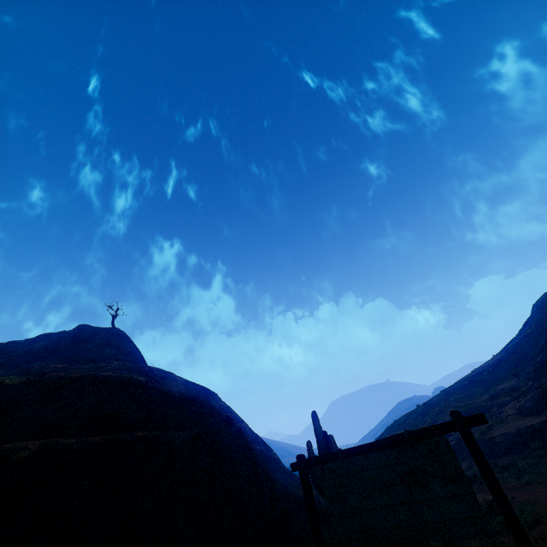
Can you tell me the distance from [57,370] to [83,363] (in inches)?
356

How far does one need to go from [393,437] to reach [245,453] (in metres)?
7.63

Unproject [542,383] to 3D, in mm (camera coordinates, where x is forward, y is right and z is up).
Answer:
(19109, 18781, -7674)

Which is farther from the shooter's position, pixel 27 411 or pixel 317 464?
pixel 27 411

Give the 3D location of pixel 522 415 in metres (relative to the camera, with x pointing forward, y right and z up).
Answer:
(18.64, 16.98, -9.70)

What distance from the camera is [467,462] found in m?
18.5

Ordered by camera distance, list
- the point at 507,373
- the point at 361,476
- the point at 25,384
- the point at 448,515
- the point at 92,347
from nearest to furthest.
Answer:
the point at 448,515 → the point at 361,476 → the point at 25,384 → the point at 92,347 → the point at 507,373

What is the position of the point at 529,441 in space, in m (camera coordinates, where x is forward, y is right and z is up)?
(15.30, 14.32, -9.39)

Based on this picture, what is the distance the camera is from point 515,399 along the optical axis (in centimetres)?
2133

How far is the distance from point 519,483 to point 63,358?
33438mm

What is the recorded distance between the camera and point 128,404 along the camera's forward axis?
1046cm

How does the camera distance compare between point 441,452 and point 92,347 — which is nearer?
point 441,452

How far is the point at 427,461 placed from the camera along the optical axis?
414cm

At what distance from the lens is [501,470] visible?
13633 mm

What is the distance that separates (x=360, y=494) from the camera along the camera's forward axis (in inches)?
178

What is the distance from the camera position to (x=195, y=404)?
11844 mm

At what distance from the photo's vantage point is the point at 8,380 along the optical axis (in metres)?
10.1

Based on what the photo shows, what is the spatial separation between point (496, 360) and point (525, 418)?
72.4 ft

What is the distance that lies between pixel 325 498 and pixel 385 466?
1281 millimetres

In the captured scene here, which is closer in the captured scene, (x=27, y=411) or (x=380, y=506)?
(x=380, y=506)

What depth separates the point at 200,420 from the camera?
1094 cm

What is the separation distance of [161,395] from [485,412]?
2684 cm

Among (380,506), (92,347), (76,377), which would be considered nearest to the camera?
(380,506)
